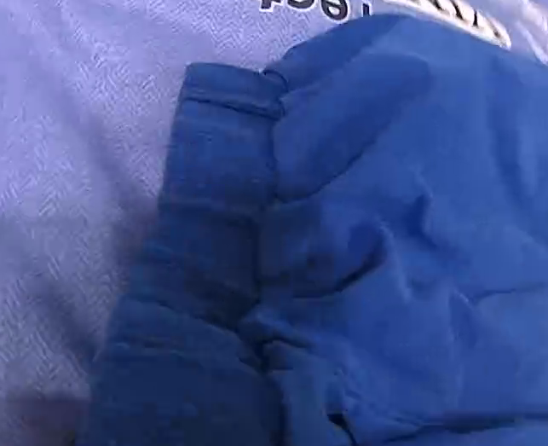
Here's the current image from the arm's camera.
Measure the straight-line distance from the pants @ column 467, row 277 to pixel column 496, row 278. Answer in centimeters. 1.3 centimeters
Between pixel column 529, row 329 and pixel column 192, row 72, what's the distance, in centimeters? 13.6 centimeters
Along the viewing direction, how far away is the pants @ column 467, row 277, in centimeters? 15.0 centimeters
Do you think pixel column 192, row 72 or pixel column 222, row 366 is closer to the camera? pixel column 222, row 366
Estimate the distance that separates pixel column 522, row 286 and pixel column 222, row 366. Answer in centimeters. 10.6 centimeters
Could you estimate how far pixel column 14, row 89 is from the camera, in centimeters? 15.3 centimeters
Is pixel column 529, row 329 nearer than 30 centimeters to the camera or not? yes
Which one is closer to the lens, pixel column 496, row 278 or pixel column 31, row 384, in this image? pixel column 31, row 384
